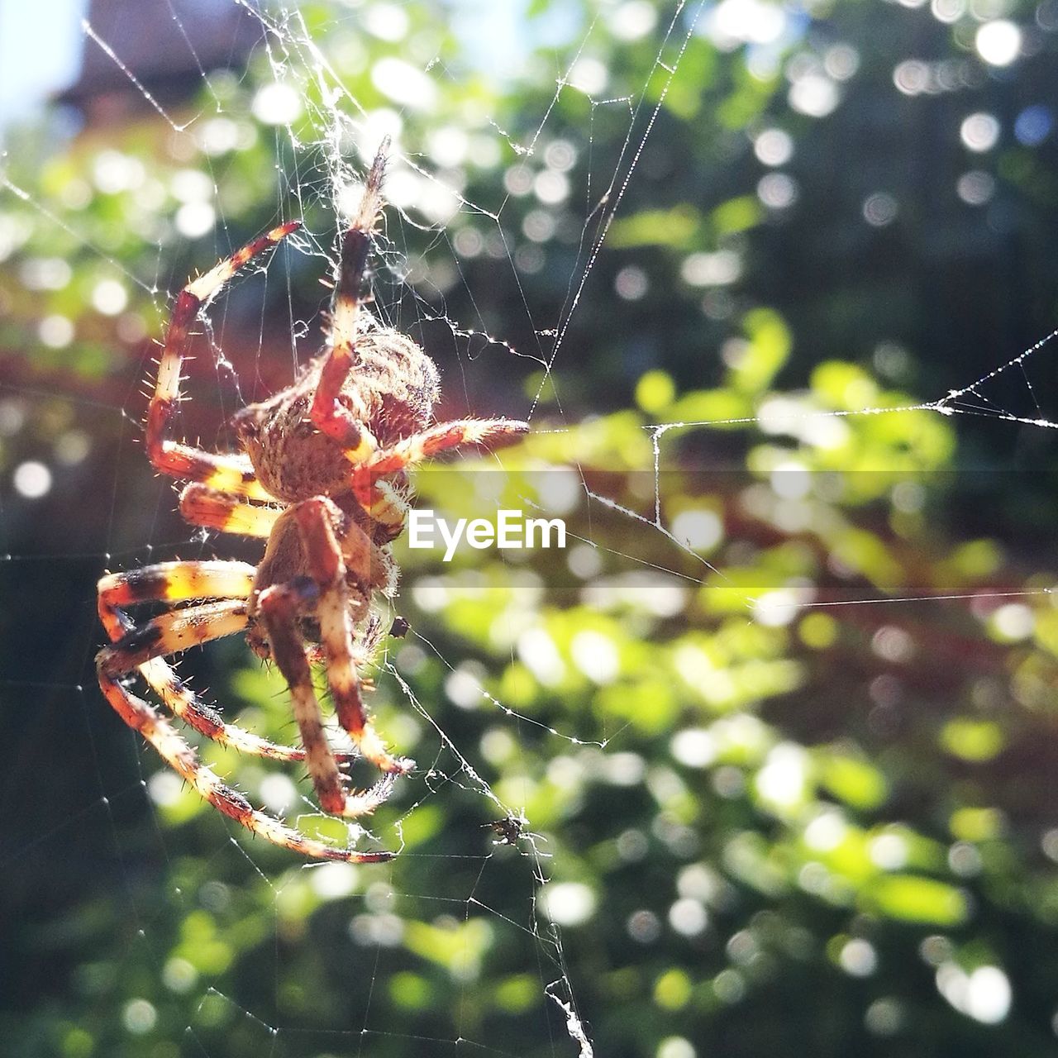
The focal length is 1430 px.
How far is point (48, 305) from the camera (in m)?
0.095
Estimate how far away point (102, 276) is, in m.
0.094
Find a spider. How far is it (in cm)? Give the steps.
Location: (308, 532)
Endpoints: (234, 818), (388, 140)
Size in pixels = sqrt((388 - 234)**2 + (818 - 140)**2) = 695 px
Real size ~ 3.3 cm
Depth = focal length * real size / size in pixels = 1430 * 3.3 / 695 = 6.8 cm
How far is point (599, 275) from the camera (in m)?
0.088
